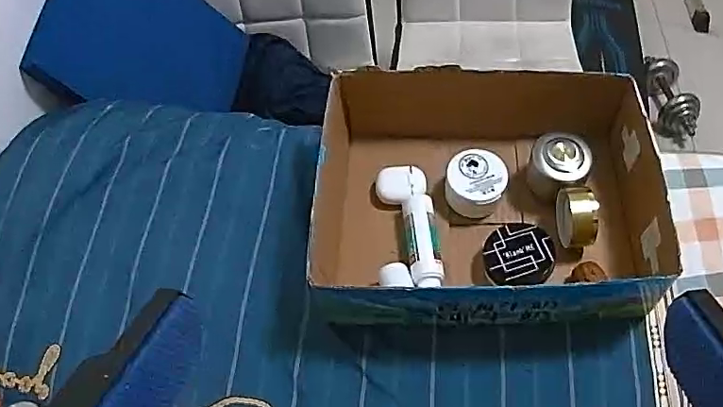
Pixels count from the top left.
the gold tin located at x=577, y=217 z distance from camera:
55 centimetres
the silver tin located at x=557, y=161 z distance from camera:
60 centimetres
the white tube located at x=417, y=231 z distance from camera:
57 centimetres
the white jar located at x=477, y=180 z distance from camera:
60 centimetres
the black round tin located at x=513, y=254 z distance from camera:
56 centimetres
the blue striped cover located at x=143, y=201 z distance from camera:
60 centimetres
